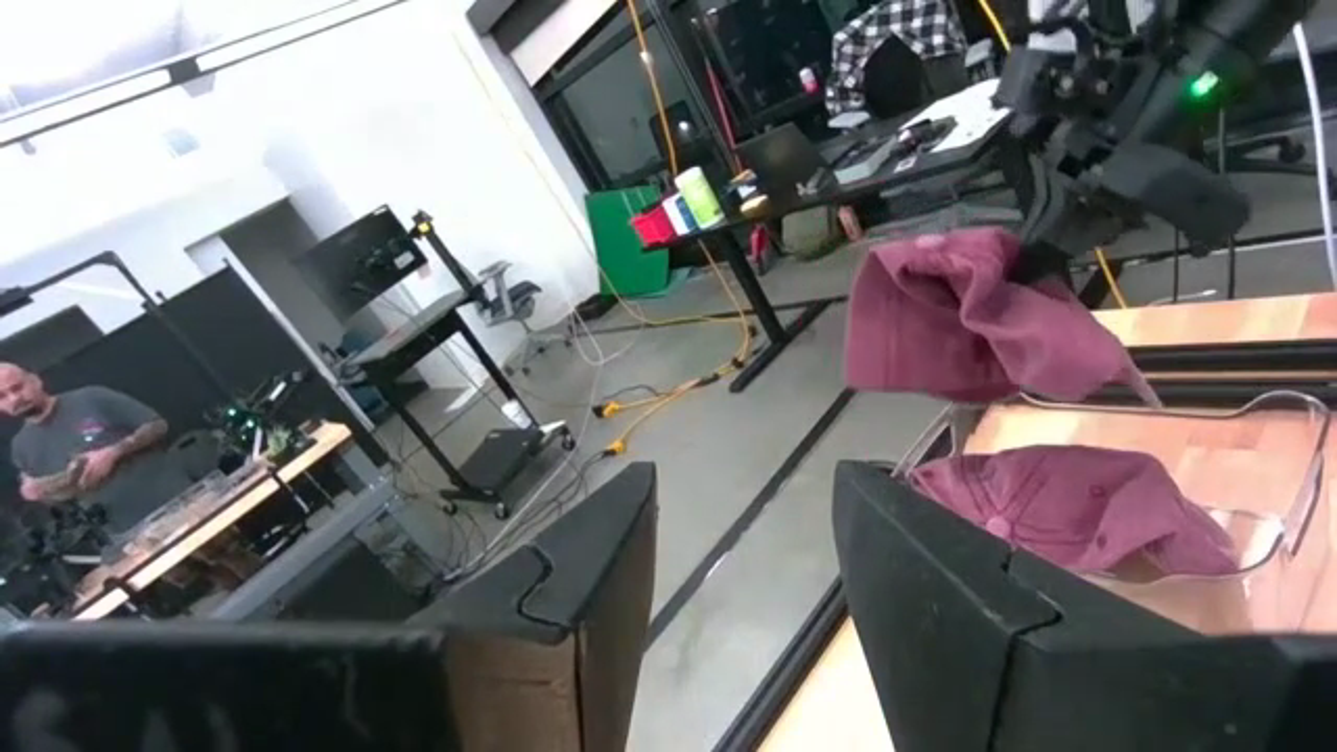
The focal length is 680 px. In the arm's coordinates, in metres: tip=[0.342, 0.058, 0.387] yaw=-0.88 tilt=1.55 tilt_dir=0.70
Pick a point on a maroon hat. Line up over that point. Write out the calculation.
Maroon hat: pixel (1005, 347)
Going straight down, the gripper lands: below the picture
Offset right in the picture ≈ 0.142 m
Offset up in the picture ≈ 0.293 m
Picture right, in the arm's axes = (cos(yaw), sin(yaw)) = (cos(-0.88), sin(-0.88)) = (0.637, -0.771)
Picture up, in the arm's axes = (-sin(yaw), cos(yaw)) = (0.771, 0.637)
Move = offset right × picture right + offset up × picture up = 0.142 × (0.637, -0.771) + 0.293 × (0.771, 0.637) = (0.316, 0.077) m
Target = tip + move = (0.342, 0.058) + (0.316, 0.077) = (0.658, 0.135) m
Length of the move = √(0.316² + 0.077²) = 0.325 m
Lined up before moving (within 0.02 m)? 0.325 ≥ 0.02, so no
